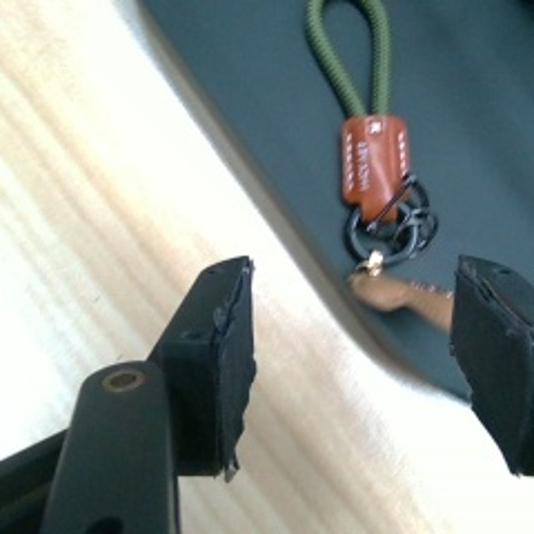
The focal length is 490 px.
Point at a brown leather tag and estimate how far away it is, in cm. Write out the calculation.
Position in the image: (374, 139)
Edge pixels: (374, 116), (374, 219)
Span in pixels = 219 - 116 = 103 px
True span ~ 4.1 cm
Depth = focal length * true span / span in pixels = 490 * 4.1 / 103 = 19.5 cm
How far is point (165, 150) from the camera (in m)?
0.191
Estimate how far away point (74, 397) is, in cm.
17.8
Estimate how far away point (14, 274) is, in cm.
18.2
